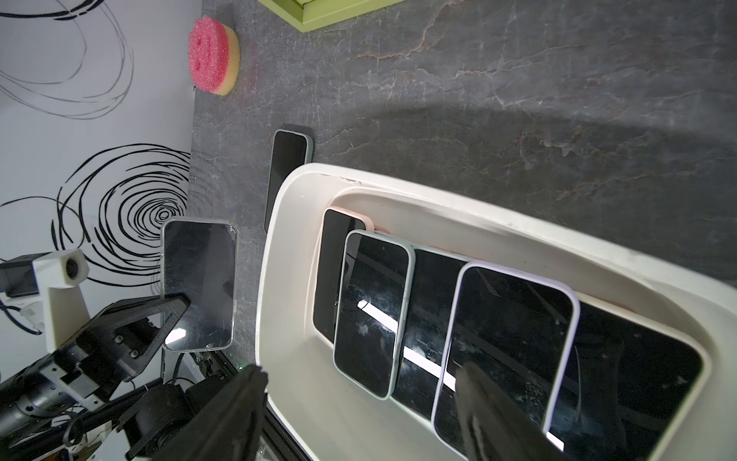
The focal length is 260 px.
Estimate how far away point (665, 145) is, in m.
0.17
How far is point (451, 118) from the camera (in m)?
0.24
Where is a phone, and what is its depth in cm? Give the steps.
Pixel: (380, 258)
Edge pixels: (360, 386), (382, 235)
Size in the image = √((382 − 360)² + (386 − 235)²) = 153 px
Real size ≈ 14.9 cm
Distance from the camera = focal length × real size / size in the image = 260 × 14.9 / 153 = 25.3 cm
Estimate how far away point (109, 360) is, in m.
0.26
